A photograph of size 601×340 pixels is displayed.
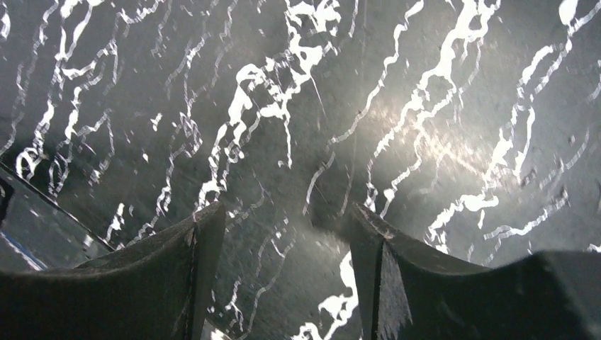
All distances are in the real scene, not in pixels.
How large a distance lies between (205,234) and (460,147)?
0.597 ft

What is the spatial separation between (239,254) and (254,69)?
0.513 feet

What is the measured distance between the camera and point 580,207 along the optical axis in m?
0.20

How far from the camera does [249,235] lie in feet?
0.85

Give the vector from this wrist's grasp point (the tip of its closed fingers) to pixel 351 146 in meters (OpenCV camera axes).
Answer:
(0.046, -0.038, 0.085)

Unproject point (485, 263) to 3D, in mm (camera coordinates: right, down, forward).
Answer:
(128, 63, 211)

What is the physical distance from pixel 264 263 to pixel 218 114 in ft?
0.43

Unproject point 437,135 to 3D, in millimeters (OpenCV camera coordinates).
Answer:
(97, -27, 218)

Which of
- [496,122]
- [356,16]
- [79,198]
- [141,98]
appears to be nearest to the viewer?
[496,122]

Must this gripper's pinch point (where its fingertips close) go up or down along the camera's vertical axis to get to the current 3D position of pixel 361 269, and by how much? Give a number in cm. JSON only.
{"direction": "down", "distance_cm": 1.8}

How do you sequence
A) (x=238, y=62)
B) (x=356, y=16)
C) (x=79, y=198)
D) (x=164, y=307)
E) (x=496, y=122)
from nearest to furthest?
(x=164, y=307)
(x=496, y=122)
(x=356, y=16)
(x=238, y=62)
(x=79, y=198)

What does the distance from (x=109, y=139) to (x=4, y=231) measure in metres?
0.18

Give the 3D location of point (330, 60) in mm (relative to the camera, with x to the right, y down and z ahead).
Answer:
(23, -87, 237)

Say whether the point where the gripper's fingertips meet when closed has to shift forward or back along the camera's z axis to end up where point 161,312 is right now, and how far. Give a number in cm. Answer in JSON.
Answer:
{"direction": "back", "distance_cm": 7.2}

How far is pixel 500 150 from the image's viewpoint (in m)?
0.21

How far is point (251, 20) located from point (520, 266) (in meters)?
0.27

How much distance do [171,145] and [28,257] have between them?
0.706 feet

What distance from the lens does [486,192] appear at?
0.21m

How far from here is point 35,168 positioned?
324 millimetres

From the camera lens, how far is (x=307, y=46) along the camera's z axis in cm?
24.2

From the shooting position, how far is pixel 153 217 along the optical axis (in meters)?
0.28

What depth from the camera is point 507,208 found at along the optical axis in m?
0.21

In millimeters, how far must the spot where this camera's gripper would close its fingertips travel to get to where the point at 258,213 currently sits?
111

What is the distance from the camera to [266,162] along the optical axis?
0.829ft

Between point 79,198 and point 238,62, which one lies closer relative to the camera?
point 238,62

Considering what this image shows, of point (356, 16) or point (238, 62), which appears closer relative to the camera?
point (356, 16)
